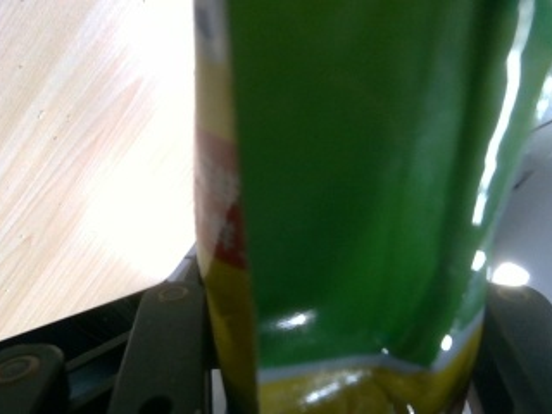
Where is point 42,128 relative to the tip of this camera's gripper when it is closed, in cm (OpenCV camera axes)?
(-15.0, -5.5, 11.2)

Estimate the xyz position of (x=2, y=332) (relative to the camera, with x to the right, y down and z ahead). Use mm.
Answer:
(-242, 111, 335)

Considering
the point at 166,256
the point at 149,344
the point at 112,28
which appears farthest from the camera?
the point at 166,256

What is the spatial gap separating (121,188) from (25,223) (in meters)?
0.087

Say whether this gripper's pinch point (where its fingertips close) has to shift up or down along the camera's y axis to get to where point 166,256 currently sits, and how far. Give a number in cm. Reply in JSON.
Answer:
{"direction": "down", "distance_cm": 6.6}

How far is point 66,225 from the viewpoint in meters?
0.309

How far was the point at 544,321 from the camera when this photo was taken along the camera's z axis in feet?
0.212

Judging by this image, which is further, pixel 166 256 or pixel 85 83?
pixel 166 256

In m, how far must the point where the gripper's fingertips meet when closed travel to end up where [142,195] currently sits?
0.307

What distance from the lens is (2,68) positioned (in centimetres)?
18.2

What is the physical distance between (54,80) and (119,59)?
44 mm

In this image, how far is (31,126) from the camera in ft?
0.714

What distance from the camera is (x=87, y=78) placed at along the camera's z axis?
0.742 feet

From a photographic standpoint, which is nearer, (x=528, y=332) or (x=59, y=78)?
(x=528, y=332)

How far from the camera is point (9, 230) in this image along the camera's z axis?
259 mm

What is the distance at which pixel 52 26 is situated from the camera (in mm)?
188

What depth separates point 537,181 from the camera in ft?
11.841

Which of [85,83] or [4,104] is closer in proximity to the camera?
[4,104]

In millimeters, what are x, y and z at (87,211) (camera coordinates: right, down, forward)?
(-160, 4, 321)

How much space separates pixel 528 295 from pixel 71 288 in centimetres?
42.1

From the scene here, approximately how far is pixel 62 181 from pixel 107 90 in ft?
0.249

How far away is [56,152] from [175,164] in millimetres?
151

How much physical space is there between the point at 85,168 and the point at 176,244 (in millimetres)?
302

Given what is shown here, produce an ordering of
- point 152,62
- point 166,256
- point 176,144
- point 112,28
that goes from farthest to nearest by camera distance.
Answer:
point 166,256 > point 176,144 > point 152,62 > point 112,28

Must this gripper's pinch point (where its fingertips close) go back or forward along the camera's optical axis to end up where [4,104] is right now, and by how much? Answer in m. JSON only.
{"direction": "forward", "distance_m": 0.083}

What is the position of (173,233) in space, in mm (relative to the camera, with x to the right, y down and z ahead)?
(-144, 38, 530)

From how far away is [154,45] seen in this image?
253 millimetres
